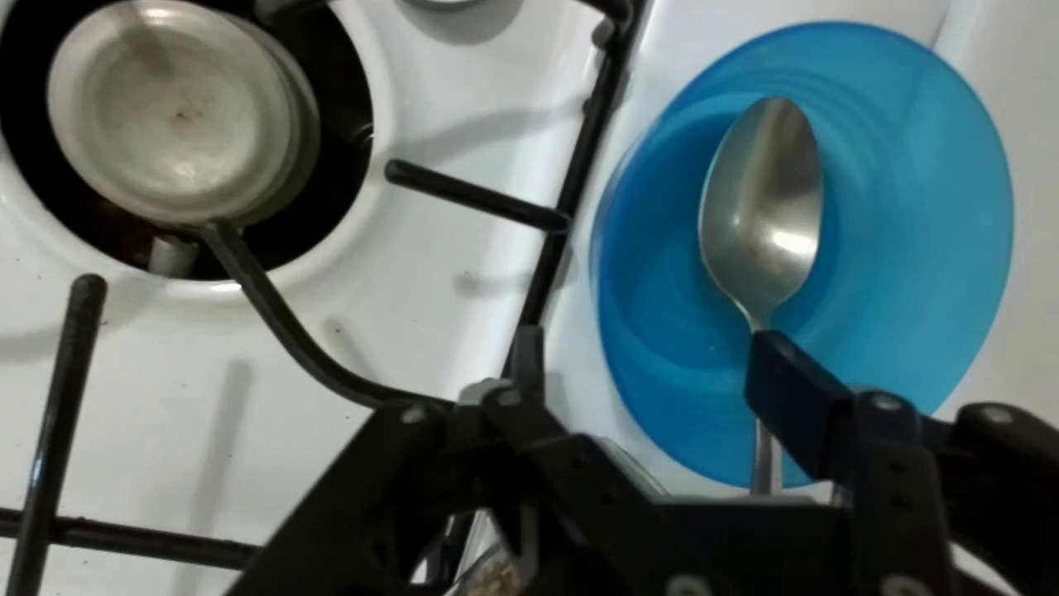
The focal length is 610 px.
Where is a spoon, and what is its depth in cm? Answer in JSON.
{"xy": [763, 191], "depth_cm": 18.4}
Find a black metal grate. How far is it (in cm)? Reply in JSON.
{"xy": [31, 524], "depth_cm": 15.0}
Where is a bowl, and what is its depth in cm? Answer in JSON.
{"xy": [888, 315], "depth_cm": 20.0}
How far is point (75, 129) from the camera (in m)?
0.162
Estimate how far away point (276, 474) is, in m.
0.213
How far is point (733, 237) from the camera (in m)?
0.185
